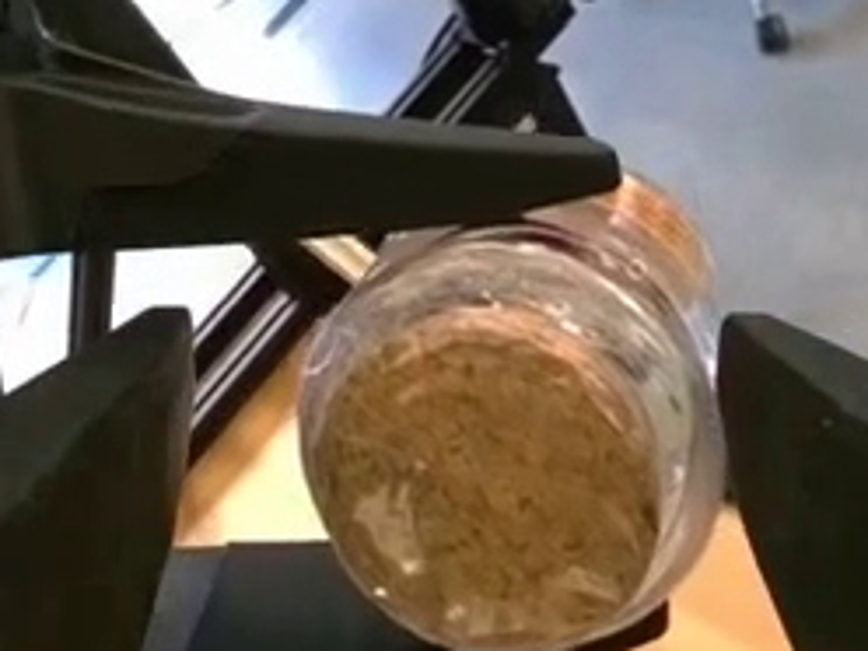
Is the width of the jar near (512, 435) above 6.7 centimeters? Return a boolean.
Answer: False
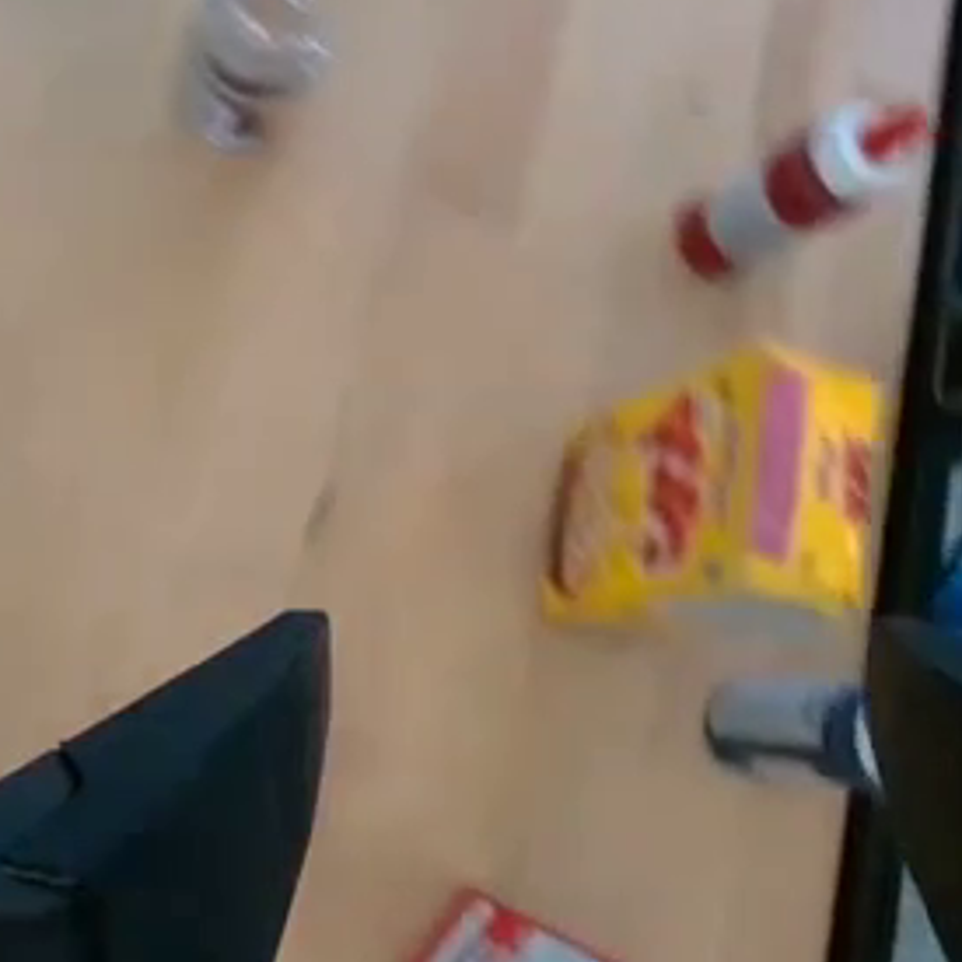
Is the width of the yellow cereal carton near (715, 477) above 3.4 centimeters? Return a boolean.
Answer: True
